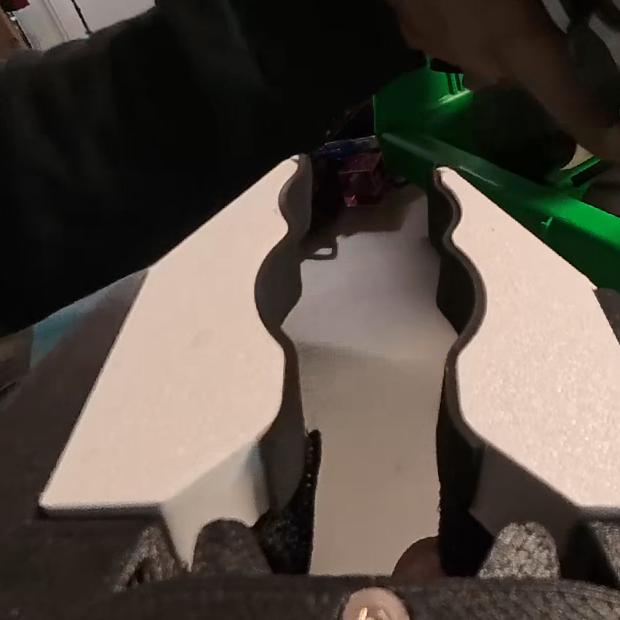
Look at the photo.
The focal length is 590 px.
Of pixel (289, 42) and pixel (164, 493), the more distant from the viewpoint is pixel (289, 42).
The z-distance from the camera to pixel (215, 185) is 26.6 cm.
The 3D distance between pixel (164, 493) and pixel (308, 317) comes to 22.7 cm.
